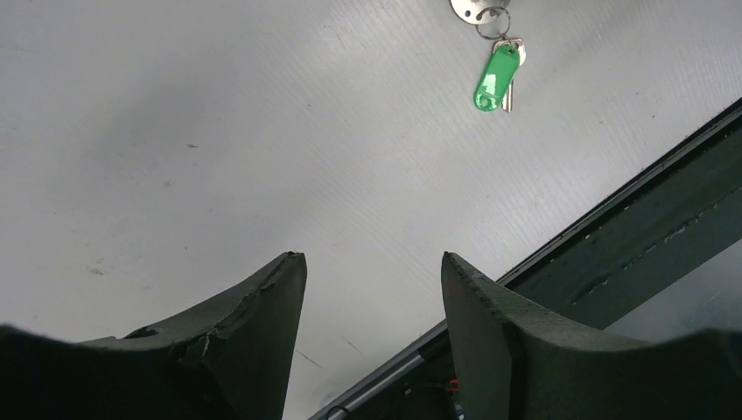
Is the silver key at (514, 41) to your left, gripper-wise? Reply YES or NO.
Answer: NO.
Is the green key at (503, 65) to your left, gripper-wise? Reply YES or NO.
Answer: NO.
Project the fingertip-to-silver key at (514, 41) vector onto the approach axis: how long is it?
Answer: 19.1 cm.
Distance of the green key at (503, 65) from the lens?
Answer: 27.5 cm.
